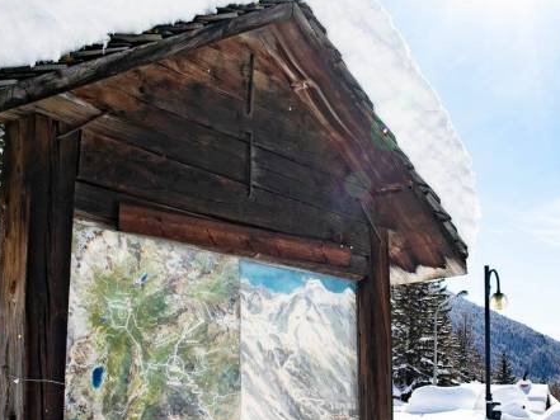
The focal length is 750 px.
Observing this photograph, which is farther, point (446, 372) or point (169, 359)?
point (446, 372)

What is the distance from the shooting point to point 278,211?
522 centimetres

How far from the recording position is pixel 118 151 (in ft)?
14.2

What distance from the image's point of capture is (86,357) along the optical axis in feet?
13.0

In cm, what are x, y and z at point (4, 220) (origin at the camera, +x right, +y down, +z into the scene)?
(-140, 6, 394)

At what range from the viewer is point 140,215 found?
14.2ft

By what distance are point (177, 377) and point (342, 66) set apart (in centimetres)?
254

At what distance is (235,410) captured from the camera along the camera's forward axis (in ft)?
15.2

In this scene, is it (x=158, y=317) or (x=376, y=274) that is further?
(x=376, y=274)

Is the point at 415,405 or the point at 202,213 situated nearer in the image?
the point at 202,213

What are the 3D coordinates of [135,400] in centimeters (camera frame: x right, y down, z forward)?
(-78, 104, 411)

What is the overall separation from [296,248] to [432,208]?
1.56m

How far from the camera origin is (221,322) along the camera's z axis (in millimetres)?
4694

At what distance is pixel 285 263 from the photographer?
5174 mm

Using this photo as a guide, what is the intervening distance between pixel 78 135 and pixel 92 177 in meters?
0.23

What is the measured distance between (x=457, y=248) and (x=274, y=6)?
279 centimetres

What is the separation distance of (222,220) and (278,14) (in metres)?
1.43

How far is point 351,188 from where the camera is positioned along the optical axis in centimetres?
582

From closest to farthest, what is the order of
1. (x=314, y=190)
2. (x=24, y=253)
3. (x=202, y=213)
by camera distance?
1. (x=24, y=253)
2. (x=202, y=213)
3. (x=314, y=190)

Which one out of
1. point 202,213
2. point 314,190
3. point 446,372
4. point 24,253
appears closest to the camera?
point 24,253

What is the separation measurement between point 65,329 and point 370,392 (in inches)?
102

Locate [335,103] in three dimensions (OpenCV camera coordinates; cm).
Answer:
(43, -79, 565)

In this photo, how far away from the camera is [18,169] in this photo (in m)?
3.94
